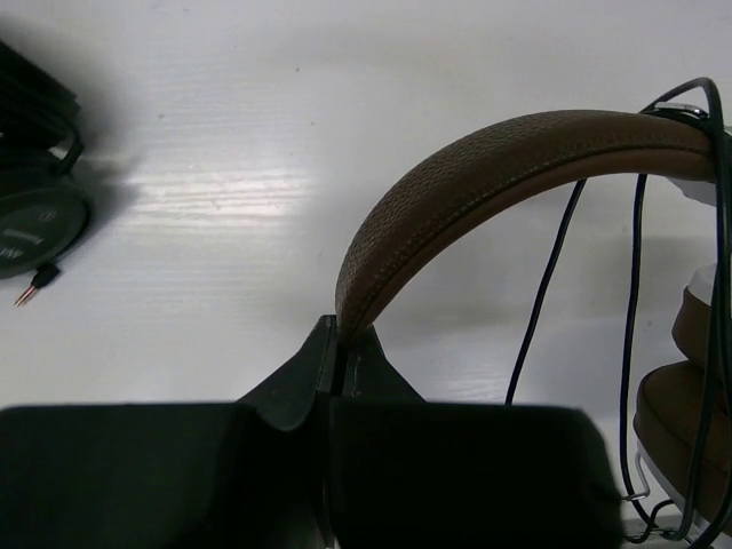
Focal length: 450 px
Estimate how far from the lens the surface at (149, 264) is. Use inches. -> 9.5 in
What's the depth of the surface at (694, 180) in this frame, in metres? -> 0.113 m
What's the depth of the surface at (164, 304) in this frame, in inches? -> 9.7 in
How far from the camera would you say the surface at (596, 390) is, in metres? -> 0.282 m
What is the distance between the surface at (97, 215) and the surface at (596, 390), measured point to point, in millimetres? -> 309 mm
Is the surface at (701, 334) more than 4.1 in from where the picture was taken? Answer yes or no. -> yes
